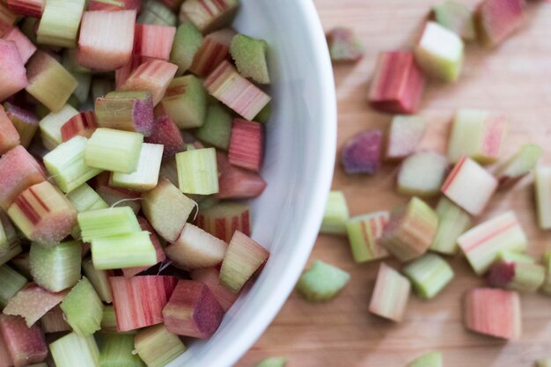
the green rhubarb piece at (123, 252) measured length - 0.7 inches
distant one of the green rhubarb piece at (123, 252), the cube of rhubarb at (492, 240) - the cube of rhubarb
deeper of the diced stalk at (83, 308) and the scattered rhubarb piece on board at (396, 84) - the scattered rhubarb piece on board
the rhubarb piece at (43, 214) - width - 0.6 inches
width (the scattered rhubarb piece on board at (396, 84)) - 0.7 inches
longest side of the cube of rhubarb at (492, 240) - 0.8 inches
